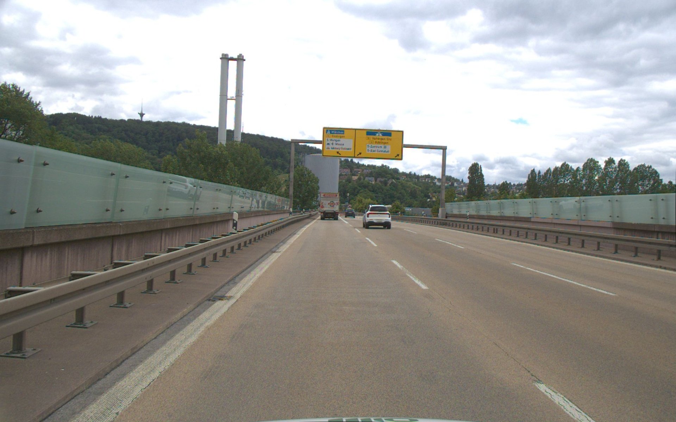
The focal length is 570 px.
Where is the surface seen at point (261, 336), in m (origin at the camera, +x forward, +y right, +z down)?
(6.78, -0.98, 1.47)

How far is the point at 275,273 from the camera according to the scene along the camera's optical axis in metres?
13.2

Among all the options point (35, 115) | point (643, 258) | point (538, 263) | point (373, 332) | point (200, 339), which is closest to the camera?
point (200, 339)

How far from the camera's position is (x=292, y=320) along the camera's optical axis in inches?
307

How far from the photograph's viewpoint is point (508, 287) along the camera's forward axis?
11.5 m

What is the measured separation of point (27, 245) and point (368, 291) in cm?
577

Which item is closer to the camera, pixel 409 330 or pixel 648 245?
pixel 409 330

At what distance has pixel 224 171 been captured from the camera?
6008 cm

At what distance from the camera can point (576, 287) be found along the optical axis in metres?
11.7

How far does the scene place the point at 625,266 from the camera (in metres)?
16.1

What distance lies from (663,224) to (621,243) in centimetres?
142

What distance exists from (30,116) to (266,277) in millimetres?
47588

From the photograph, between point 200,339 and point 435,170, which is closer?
point 200,339

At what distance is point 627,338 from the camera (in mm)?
7123

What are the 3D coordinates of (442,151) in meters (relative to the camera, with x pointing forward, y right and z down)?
(56.66, 9.86, -5.33)

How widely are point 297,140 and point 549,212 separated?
31707 mm

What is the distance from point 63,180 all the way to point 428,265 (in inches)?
398

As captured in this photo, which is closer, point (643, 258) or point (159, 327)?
point (159, 327)

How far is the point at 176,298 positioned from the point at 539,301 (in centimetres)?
608

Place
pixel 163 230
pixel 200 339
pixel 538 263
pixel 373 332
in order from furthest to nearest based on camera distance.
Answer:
pixel 538 263
pixel 163 230
pixel 373 332
pixel 200 339

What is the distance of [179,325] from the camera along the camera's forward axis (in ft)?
24.0

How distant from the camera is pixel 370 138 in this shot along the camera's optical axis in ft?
185

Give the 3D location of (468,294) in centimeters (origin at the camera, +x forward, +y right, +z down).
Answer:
(1041, 228, 152)
